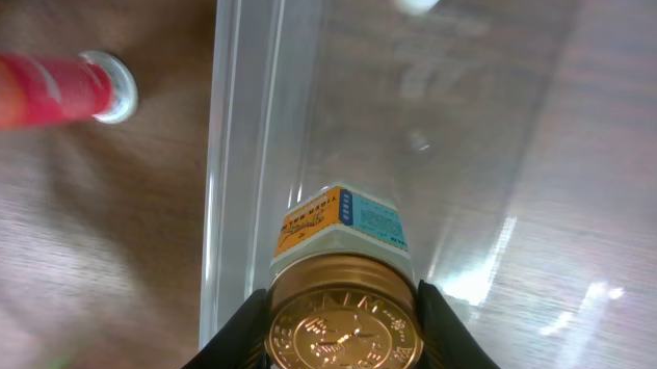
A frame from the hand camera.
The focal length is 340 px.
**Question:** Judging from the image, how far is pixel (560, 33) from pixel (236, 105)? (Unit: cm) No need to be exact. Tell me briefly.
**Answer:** Around 16 cm, point to point.

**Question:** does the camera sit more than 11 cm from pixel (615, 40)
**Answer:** yes

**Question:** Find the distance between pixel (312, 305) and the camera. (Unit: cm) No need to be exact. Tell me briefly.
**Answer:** It's 7 cm away.

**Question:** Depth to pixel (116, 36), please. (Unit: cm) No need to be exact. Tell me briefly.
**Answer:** Looks like 18 cm.

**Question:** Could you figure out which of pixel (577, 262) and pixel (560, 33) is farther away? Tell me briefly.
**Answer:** I think pixel (577, 262).

